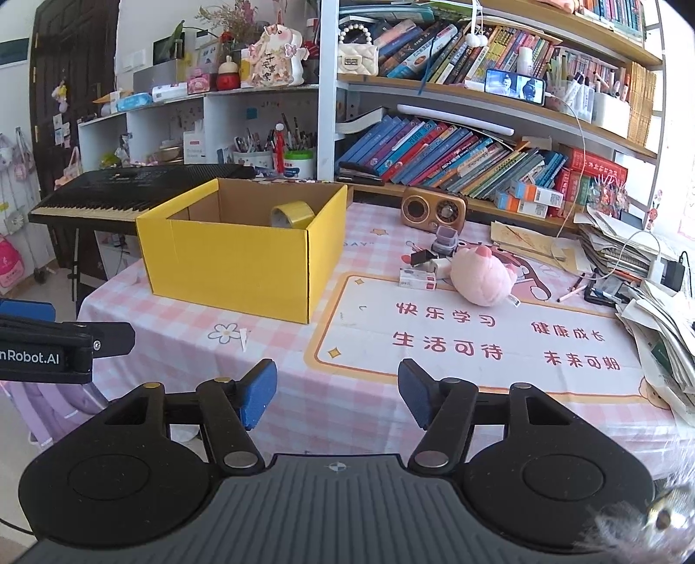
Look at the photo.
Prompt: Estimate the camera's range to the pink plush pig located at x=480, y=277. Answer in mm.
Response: around 382 millimetres

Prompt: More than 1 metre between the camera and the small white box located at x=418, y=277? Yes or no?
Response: no

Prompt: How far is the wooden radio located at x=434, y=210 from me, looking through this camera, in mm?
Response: around 622 millimetres

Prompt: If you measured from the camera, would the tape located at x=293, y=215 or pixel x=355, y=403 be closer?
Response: pixel x=355, y=403

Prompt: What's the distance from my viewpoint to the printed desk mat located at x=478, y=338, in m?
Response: around 0.36 metres

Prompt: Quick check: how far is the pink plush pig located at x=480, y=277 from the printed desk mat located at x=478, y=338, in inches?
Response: around 3 inches

